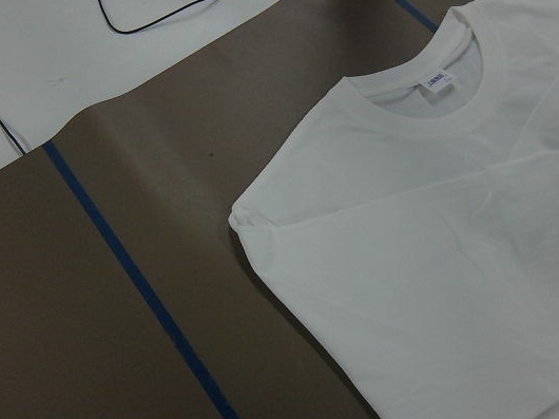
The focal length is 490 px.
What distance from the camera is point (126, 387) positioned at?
0.381 meters

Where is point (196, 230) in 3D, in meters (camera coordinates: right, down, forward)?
(-0.074, 0.019, 0.437)

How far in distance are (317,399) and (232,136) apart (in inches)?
9.89

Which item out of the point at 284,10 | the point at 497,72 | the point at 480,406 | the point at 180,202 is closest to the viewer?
the point at 480,406

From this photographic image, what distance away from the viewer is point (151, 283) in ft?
1.367

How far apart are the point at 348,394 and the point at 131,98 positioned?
34.9 cm

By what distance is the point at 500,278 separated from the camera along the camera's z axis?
409mm

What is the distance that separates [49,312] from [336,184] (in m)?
0.274

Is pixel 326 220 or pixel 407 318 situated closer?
pixel 407 318

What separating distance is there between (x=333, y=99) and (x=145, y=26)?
344 mm

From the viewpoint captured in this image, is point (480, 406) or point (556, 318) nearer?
point (480, 406)

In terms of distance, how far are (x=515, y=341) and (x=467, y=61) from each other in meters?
0.284

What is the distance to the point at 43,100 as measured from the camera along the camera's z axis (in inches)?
24.97

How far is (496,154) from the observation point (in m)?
0.463

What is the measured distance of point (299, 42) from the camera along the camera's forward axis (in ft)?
1.726

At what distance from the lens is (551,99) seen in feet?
1.596

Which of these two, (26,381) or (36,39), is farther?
(36,39)

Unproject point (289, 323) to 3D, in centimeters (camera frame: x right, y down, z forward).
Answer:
(0.8, 9.3, 40.0)

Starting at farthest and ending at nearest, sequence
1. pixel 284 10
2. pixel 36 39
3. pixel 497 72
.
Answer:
pixel 36 39, pixel 284 10, pixel 497 72

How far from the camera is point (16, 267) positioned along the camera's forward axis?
425 millimetres

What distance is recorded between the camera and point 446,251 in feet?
1.385

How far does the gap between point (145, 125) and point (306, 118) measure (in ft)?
0.526

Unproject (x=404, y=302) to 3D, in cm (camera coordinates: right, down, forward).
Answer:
(10.2, 7.6, 40.3)
